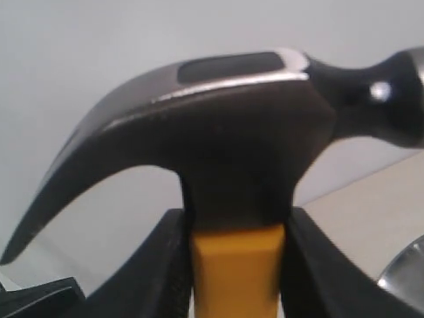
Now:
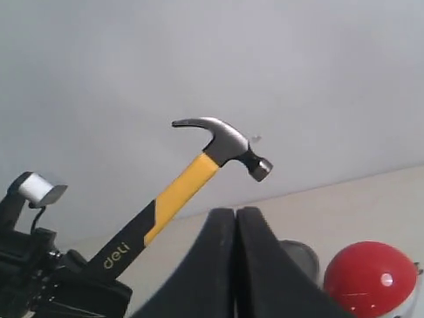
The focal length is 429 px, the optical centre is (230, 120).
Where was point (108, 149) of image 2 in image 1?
hidden
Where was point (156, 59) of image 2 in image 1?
[208, 35]
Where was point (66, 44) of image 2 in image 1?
[102, 55]
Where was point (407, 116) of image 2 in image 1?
out of view
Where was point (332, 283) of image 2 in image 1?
out of view
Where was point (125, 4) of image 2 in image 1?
out of view
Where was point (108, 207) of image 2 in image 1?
hidden
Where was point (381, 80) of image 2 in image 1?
out of view
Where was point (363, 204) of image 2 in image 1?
out of view
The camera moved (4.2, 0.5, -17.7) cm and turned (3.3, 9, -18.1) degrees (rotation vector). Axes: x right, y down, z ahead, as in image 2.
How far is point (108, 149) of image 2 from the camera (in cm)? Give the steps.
In image 1: hidden, so can't triangulate
Depth by eye: about 93.8 cm
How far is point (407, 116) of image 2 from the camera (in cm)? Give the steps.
In image 1: out of view, so can't triangulate
Depth by eye: about 63.0 cm
